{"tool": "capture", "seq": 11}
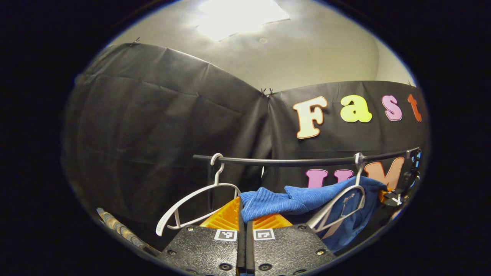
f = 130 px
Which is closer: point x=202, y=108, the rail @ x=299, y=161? The rail @ x=299, y=161 is closer to the camera.
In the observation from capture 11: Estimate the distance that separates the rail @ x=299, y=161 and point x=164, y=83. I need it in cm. It comes to 70.0 cm.
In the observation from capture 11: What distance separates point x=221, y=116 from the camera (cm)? Its depth is about 76.5 cm.
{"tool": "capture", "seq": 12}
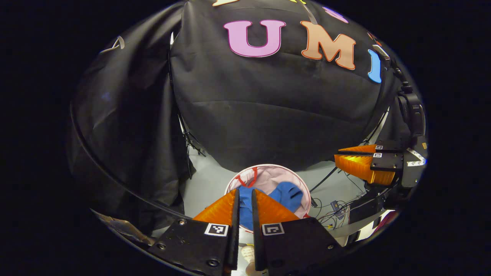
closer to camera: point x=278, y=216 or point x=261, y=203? Point x=278, y=216, I think.
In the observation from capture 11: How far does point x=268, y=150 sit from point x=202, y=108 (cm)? 69.8 cm or so.
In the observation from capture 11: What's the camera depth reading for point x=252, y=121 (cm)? About 103.7 cm.
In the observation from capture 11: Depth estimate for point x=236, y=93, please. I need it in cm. Somewhere near 93.9 cm.
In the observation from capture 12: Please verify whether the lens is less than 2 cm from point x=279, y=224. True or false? False.
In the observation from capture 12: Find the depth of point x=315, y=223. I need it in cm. 4.7 cm.
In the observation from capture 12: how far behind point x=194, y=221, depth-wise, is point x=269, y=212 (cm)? Point x=269, y=212 is farther by 2.1 cm.
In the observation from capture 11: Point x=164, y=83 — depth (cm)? The camera is 47.0 cm from point x=164, y=83.
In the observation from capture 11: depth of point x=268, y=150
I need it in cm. Estimated at 107.6 cm.
